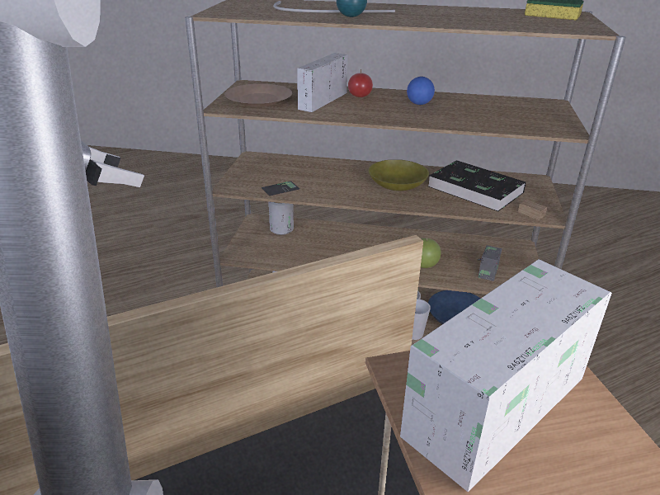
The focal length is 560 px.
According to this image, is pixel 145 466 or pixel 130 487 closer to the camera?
pixel 130 487

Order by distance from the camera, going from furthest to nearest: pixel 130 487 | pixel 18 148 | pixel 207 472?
pixel 207 472 > pixel 130 487 > pixel 18 148

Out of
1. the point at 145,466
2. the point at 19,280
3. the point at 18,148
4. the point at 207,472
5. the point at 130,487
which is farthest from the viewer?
the point at 145,466

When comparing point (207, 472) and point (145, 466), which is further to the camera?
point (145, 466)

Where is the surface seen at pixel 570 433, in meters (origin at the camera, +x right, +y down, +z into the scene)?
(0.185, 0.143, 0.430)

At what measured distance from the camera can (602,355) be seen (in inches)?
72.98

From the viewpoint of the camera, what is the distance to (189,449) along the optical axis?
2.731ft

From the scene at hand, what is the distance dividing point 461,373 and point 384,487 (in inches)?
10.67

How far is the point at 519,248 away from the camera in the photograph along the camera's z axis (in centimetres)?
160.9

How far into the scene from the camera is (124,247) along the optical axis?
2392 mm

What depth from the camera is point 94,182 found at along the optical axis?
23.19 inches

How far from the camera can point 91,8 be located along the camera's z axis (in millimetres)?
415

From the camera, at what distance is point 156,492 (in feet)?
1.88

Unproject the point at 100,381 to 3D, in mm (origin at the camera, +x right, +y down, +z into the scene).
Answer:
(-195, 114, 475)

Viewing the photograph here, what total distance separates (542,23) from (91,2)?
103.0 centimetres

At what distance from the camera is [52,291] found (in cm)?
42.7

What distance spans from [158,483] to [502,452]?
1.197 feet

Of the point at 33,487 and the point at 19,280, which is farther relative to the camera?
the point at 33,487

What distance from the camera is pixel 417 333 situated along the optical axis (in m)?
1.57

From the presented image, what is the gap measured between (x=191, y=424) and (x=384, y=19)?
0.90m

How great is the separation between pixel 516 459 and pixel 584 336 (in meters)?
0.11

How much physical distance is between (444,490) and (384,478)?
0.606 feet

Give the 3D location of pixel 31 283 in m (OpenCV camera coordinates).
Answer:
(-0.224, 0.027, 0.420)
